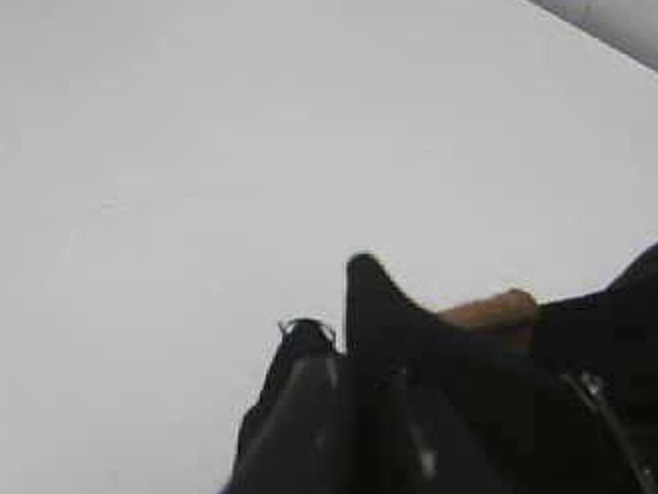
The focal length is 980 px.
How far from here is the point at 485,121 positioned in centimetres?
66.2

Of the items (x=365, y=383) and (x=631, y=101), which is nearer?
(x=365, y=383)

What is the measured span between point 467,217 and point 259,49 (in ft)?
0.790

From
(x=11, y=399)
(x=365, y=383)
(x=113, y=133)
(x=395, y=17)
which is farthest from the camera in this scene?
(x=395, y=17)

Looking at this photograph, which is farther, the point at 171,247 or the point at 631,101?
the point at 631,101

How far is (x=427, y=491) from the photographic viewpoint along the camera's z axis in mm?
88

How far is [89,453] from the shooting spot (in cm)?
37.4

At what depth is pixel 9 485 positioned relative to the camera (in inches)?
14.07

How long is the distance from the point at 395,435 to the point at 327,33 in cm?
68.4

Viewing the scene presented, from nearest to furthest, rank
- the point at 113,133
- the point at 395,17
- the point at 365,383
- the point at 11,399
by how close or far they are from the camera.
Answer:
1. the point at 365,383
2. the point at 11,399
3. the point at 113,133
4. the point at 395,17

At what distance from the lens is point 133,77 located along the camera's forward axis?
0.642m

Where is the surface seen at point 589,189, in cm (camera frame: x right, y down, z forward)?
(16.1, -3.6, 60.2)

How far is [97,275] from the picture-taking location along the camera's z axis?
462 mm

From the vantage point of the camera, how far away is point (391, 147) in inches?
24.06

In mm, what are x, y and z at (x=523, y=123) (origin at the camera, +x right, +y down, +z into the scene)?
(134, -85, 668)

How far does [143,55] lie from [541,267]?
31.7cm

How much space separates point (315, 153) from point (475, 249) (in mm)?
122

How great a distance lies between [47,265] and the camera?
0.462 meters

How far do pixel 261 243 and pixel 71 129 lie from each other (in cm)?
15.0

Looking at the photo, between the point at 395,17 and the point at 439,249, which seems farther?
the point at 395,17

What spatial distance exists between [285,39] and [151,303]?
1.112 feet

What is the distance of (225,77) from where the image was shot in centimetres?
66.2

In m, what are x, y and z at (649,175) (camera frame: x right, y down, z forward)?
(0.208, -0.047, 0.633)
